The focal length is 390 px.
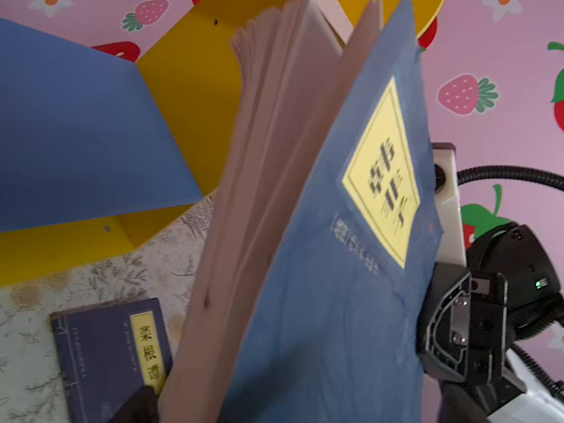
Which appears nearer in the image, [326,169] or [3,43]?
[326,169]

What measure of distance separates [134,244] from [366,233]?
0.498 meters

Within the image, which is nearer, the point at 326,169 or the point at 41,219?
the point at 326,169

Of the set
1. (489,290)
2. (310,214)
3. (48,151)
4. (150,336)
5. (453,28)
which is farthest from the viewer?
(453,28)

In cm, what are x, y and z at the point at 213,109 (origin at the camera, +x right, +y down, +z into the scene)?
(-8.7, -12.2, 49.7)

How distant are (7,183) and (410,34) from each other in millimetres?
309

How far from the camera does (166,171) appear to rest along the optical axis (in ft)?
1.559

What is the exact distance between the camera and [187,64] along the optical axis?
1.653ft

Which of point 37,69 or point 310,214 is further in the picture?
point 37,69

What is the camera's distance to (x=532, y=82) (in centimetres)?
62.4

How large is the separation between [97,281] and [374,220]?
46.5cm

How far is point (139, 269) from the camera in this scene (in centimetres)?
57.0

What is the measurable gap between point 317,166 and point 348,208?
2.2cm

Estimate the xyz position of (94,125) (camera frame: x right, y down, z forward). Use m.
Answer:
(-0.193, -0.085, 0.411)

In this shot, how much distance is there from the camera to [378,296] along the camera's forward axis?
0.139 meters

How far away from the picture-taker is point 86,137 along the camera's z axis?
39.3 centimetres

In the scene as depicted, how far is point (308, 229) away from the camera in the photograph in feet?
0.304

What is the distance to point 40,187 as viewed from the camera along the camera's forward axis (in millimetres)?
326

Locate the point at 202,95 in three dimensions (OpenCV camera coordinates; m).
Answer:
(-0.102, -0.140, 0.501)

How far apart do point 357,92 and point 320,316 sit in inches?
2.21

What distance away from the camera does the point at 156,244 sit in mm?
618

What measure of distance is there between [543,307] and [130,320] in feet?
1.438

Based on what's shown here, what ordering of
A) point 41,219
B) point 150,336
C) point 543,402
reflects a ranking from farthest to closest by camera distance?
point 150,336
point 543,402
point 41,219
